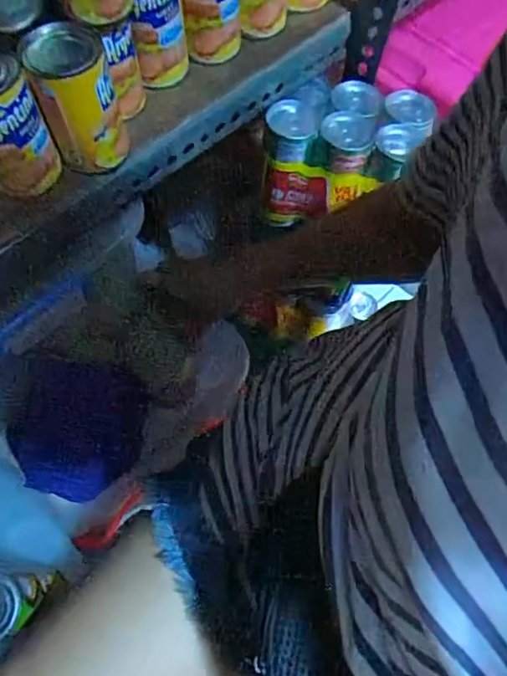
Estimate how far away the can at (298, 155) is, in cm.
53.3
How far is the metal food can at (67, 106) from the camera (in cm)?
37.2
